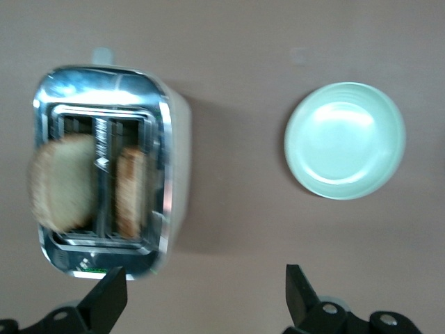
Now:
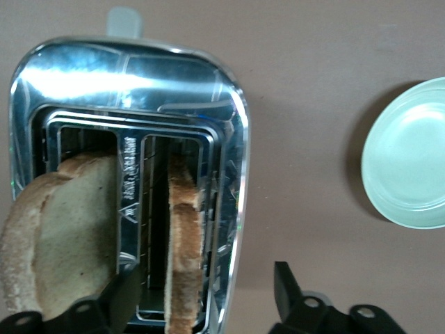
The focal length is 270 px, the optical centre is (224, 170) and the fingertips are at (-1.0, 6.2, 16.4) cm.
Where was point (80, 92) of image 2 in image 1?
[73, 95]
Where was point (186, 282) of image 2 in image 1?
[126, 193]
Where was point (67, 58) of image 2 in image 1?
[65, 76]
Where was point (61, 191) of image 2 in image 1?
[62, 148]
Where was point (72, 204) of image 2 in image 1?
[67, 157]
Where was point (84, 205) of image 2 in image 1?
[74, 160]
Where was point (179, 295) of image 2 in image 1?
[125, 201]
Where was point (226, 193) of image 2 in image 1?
[160, 153]
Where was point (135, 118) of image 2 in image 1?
[104, 109]
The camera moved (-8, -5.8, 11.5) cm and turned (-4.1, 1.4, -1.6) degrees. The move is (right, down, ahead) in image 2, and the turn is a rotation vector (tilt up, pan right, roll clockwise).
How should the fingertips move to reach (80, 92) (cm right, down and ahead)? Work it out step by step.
Match in image 1: (73, 95)
Lens distortion: small
With the camera's turn undone = (73, 95) rotated by (4.1, -1.4, 1.6) degrees = (63, 68)
Parallax in y = 68 − 92 = -24 px
Pixels from centre = 68 − 170 = -102 px
Depth = (focal length × move down − pixels from centre × move ahead) ÷ parallax = (270 × (-5.8) − (-102) × 11.5) ÷ (-24) = (-1566 − (-1173)) ÷ (-24) = -393 ÷ (-24) = 16.4 cm
Right of the camera = (x − centre x) × depth ÷ focal length = (80 − 224) × 16.4 ÷ 270 = -8.7 cm
Down from the camera = (y − centre y) × depth ÷ focal length = (92 − 170) × 16.4 ÷ 270 = -4.7 cm
Offset = (right, down, depth) − fingertips = (-8.7, -4.7, 16.4) − (-1.0, 6.2, 16.4) = (-7.7, -10.9, 0.0) cm
Is that point where the fingertips would close? no
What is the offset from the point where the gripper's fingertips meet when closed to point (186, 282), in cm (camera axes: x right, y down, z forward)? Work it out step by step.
Match in image 1: (126, 193)
Lens distortion: small
With the camera's turn undone = (126, 193) rotated by (4.1, -1.4, 1.6) degrees = (118, 171)
Parallax in y = 171 − 282 = -111 px
Pixels from centre = 171 − 170 = 1 px
Depth = (focal length × move down − pixels from centre × move ahead) ÷ parallax = (270 × (-5.8) − 1 × 11.5) ÷ (-111) = (-1566 − 11.5) ÷ (-111) = -1577.5 ÷ (-111) = 14.2 cm
Right of the camera = (x − centre x) × depth ÷ focal length = (186 − 224) × 14.2 ÷ 270 = -2.0 cm
Down from the camera = (y − centre y) × depth ÷ focal length = (282 − 170) × 14.2 ÷ 270 = 5.9 cm
Offset = (right, down, depth) − fingertips = (-2.0, 5.9, 14.2) − (-1.0, 6.2, 16.4) = (-1.0, -0.3, -2.2) cm
Is that point where the fingertips would close? yes
